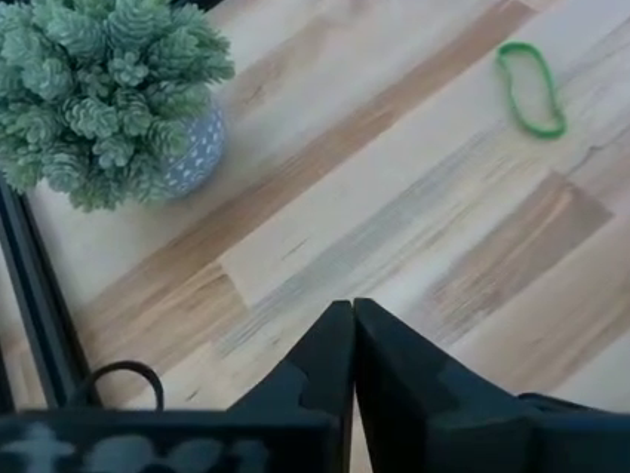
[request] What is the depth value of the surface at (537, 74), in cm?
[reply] The camera is 30 cm from the surface at (537, 74).
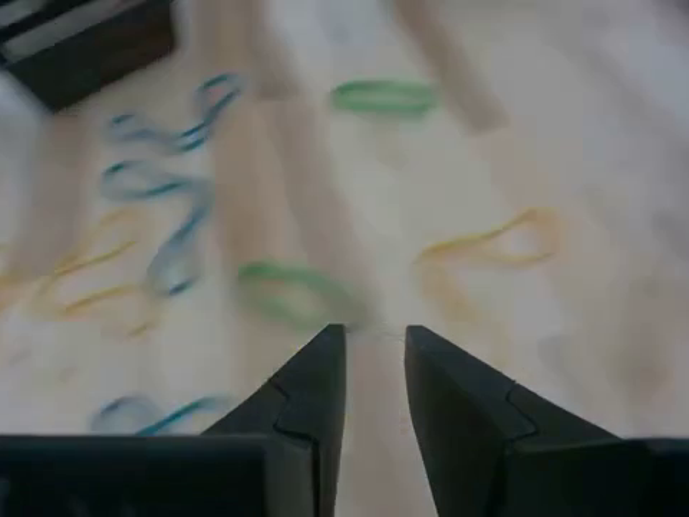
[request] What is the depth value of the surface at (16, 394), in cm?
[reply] The camera is 24 cm from the surface at (16, 394).
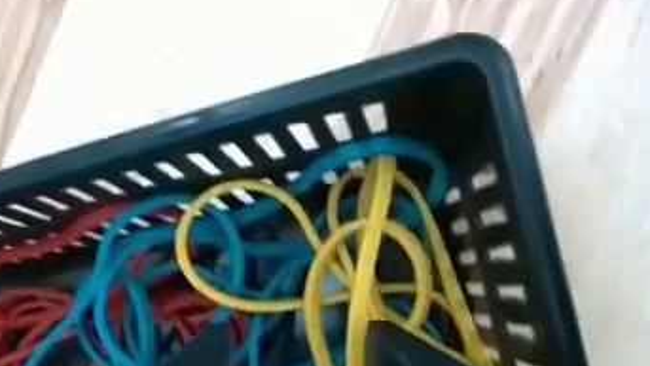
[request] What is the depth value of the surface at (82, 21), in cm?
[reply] The camera is 17 cm from the surface at (82, 21).
